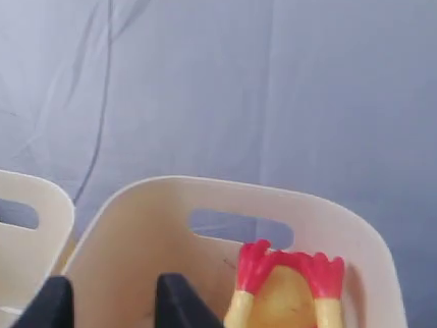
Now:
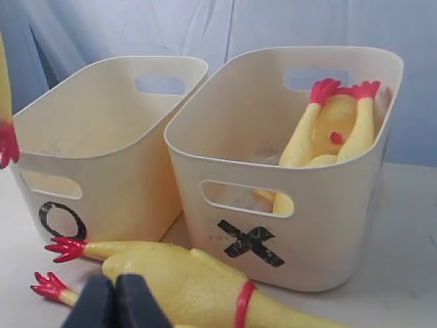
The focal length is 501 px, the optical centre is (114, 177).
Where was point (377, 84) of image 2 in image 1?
[340, 264]
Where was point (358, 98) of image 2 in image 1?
[313, 289]
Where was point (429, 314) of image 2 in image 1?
out of view
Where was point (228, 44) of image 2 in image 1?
[102, 123]
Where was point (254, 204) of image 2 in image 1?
out of view
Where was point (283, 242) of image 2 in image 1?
out of view
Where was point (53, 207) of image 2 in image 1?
out of view
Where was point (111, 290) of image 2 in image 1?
on the gripper
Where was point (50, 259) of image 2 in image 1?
out of view
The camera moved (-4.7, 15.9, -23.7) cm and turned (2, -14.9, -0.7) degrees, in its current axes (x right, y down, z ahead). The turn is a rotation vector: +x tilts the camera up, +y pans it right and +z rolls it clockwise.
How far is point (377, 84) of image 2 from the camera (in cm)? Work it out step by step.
Match in image 1: (340, 264)
Lens distortion: small
With the camera's turn undone = (340, 264) rotated by (-2, 14.9, 0.7) degrees = (524, 303)
Parallax in y = 303 - 84 = 219 px
Pixels from centre = 303 - 177 = 126 px
Depth = (focal length · move down - pixels from centre · move ahead) / parallax = (501 · 15.9 - 126 · (-23.7)) / 219 = (7965.9 - (-2986.2)) / 219 = 10952.1 / 219 = 50.0 cm
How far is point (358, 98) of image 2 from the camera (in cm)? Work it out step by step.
Match in image 1: (313, 289)
Lens distortion: small
With the camera's turn undone = (313, 289) rotated by (-2, 14.9, 0.7) degrees = (487, 331)
Parallax in y = 331 - 98 = 233 px
Pixels from centre = 331 - 177 = 154 px
Depth = (focal length · move down - pixels from centre · move ahead) / parallax = (501 · 15.9 - 154 · (-23.7)) / 233 = (7965.9 - (-3649.8)) / 233 = 11615.7 / 233 = 49.9 cm
